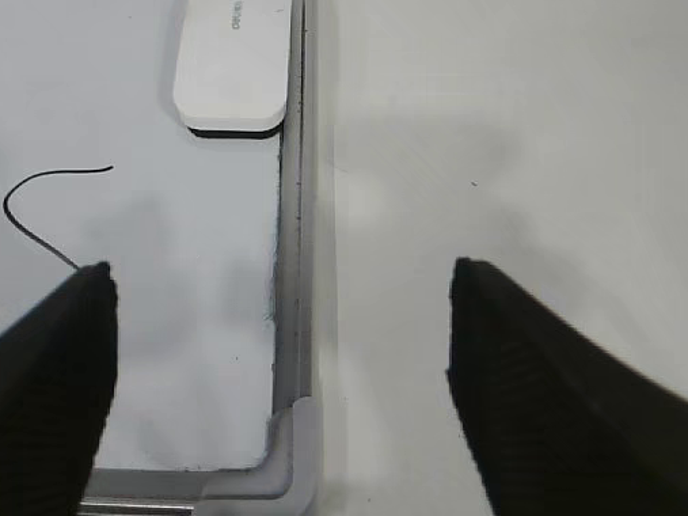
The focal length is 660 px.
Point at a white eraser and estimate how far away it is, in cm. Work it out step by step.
Position in the image: (234, 54)
Endpoints: (180, 40), (287, 45)
Size in pixels = √((287 − 180)² + (45 − 40)²) = 107 px
Actual size ≈ 6.1 cm
Depth = focal length × actual size / size in pixels = 660 × 6.1 / 107 = 37.6 cm
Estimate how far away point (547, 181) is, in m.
0.364
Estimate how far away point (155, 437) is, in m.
0.279
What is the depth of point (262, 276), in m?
0.321
